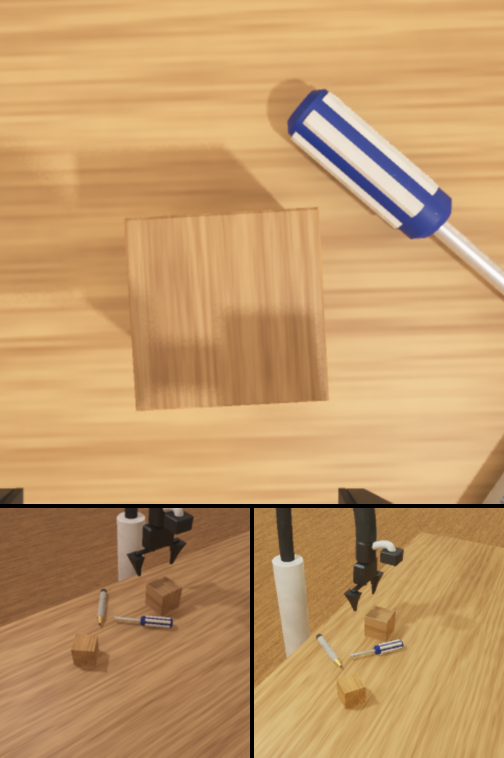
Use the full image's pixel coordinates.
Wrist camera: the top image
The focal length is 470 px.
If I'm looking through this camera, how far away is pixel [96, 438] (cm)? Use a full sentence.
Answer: Pixel [96, 438] lies at roughly 17.4 cm from the camera.
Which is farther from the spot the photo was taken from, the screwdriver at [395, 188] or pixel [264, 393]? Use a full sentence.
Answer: Of the two, the screwdriver at [395, 188] and pixel [264, 393], the farther is the screwdriver at [395, 188].
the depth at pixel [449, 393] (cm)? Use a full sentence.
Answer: Relative to the camera, pixel [449, 393] sits at a depth of 18.0 cm.
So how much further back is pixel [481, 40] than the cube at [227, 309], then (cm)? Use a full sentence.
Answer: Pixel [481, 40] sits deeper in the scene than the cube at [227, 309], by 5.4 cm.
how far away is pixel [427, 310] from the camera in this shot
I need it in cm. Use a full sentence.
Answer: From where the picture was taken, pixel [427, 310] is about 17.9 cm away.
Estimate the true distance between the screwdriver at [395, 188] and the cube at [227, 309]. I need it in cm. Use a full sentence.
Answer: Measured in 3D, the distance from the screwdriver at [395, 188] to the cube at [227, 309] is 7.2 cm.
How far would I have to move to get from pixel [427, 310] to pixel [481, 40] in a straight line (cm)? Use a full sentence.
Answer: The straight-line distance between pixel [427, 310] and pixel [481, 40] is 10.2 cm.
